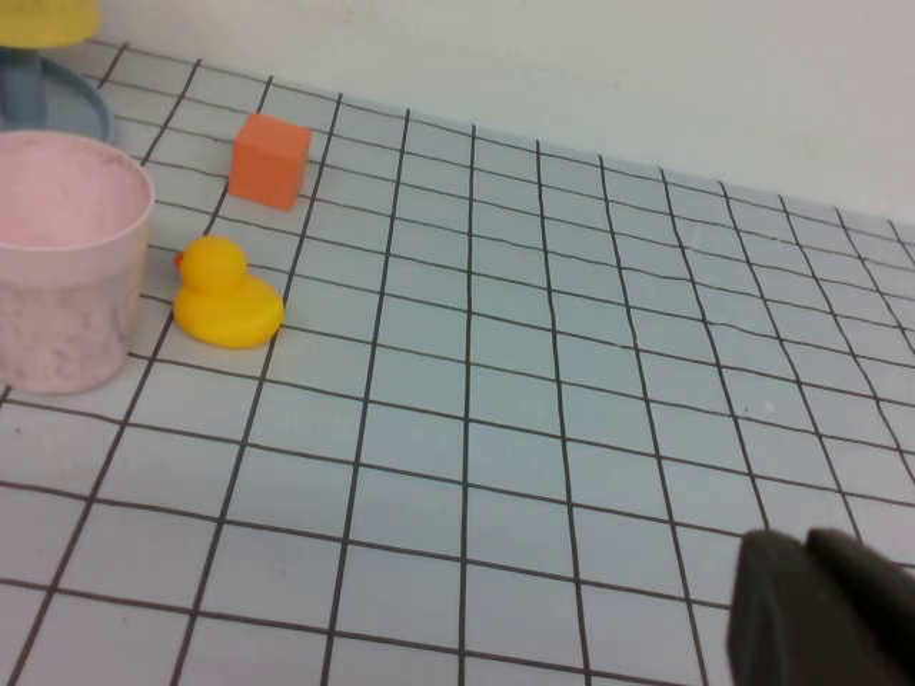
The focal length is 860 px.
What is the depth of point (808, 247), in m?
0.557
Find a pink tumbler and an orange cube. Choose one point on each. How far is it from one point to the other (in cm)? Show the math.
Pink tumbler: pixel (75, 196), depth: about 32.3 cm
Orange cube: pixel (272, 146), depth: about 41.5 cm
Gap across the image: about 6.8 cm
Depth gap = 41.5 - 32.3 = 9.2 cm
Distance = sqrt(gap across the image^2 + depth gap^2) = sqrt(6.8^2 + 9.2^2) = 11.4 cm
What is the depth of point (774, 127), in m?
0.555
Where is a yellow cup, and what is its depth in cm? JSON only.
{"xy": [36, 25], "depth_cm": 38.1}
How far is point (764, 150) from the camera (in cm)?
56.5
